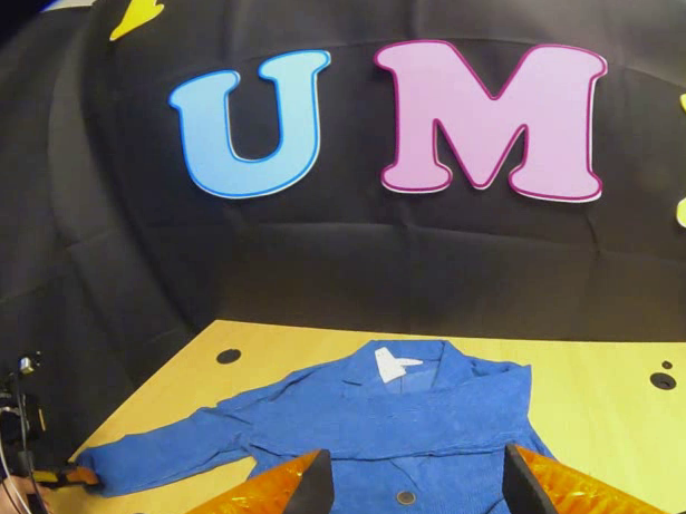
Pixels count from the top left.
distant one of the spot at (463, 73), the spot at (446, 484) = spot at (463, 73)
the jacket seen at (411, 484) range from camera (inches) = 12
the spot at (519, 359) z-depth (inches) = 22
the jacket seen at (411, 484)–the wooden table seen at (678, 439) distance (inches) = 16
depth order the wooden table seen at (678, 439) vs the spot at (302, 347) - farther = spot at (302, 347)
